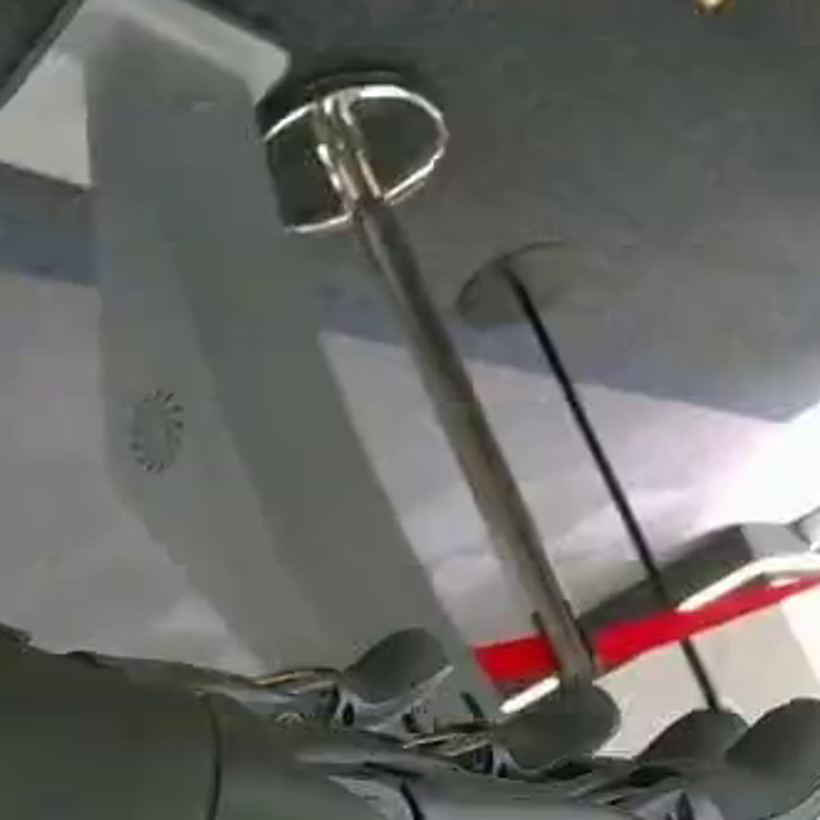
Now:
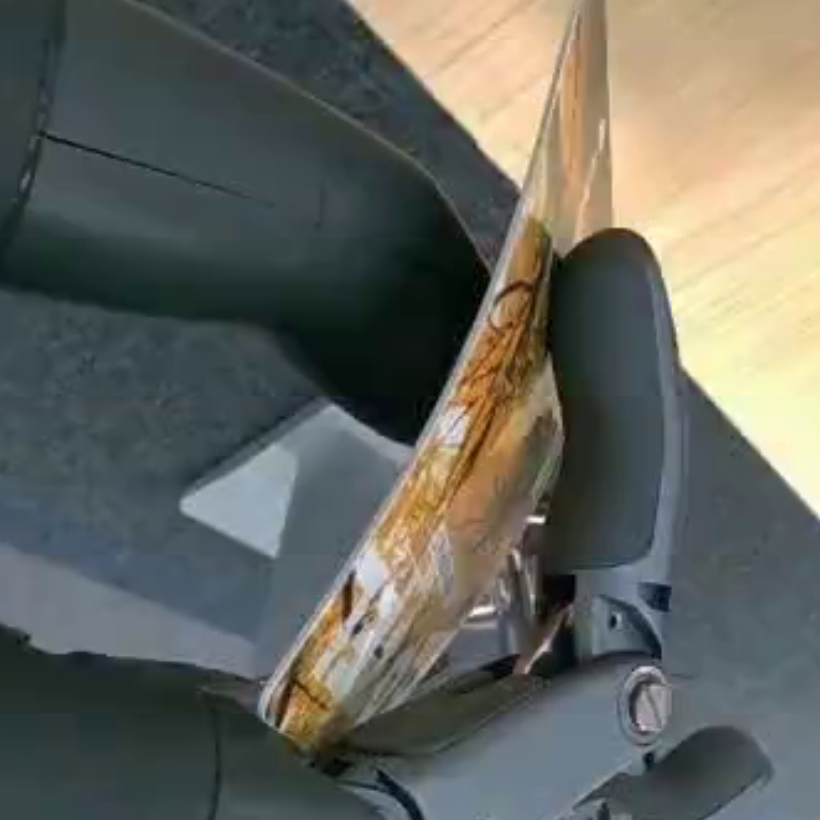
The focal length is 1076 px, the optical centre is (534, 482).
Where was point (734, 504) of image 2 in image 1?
[564, 36]
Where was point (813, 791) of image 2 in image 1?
[710, 339]
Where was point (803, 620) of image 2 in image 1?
[664, 159]
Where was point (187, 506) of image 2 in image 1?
out of view
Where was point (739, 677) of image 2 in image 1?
[613, 234]
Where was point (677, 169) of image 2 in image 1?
out of view
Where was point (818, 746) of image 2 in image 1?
[706, 294]
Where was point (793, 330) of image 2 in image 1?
out of view
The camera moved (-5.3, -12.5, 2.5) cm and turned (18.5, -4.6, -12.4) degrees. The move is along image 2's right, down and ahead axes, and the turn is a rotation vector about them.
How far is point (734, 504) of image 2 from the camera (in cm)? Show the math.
In image 1: (564, 36)
Lens distortion: small
Corrected for the turn = (564, 36) rotated by (-18.5, 4.6, 12.4) degrees = (699, 427)
Disparity in y = 427 - 504 = -77 px
Pixels from centre = 427 - 482 = -55 px
Depth = (focal length * move down - pixels from centre * move ahead) / disparity = (1076 * (-12.5) - (-55) * 2.5) / (-77) = (-13450 - (-137.5)) / (-77) = -13312.5 / (-77) = 172.9 cm
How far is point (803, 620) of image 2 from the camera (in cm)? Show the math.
In image 1: (664, 159)
Lens distortion: small
Corrected for the turn = (664, 159) rotated by (-18.5, 4.6, 12.4) degrees = (774, 555)
Disparity in y = 555 - 620 = -65 px
Pixels from centre = 555 - 482 = 73 px
Depth = (focal length * move down - pixels from centre * move ahead) / disparity = (1076 * (-12.5) - 73 * 2.5) / (-65) = (-13450 - 182.5) / (-65) = -13632.5 / (-65) = 209.7 cm
